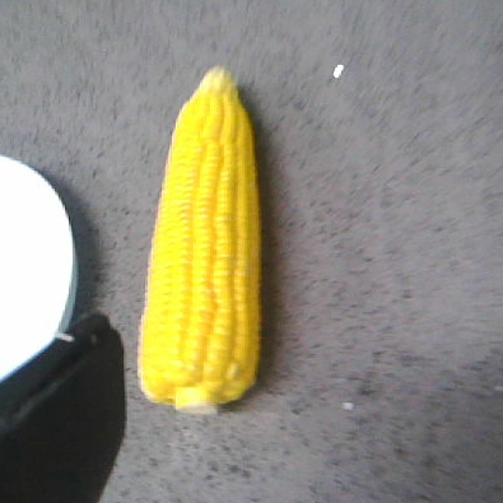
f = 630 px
How broad is the corn seen at (199,353)? A rough figure will do. Answer: 48 millimetres
I want to know how far the corn seen at (199,353) is from the camera. A rough figure will do. Answer: 244 millimetres
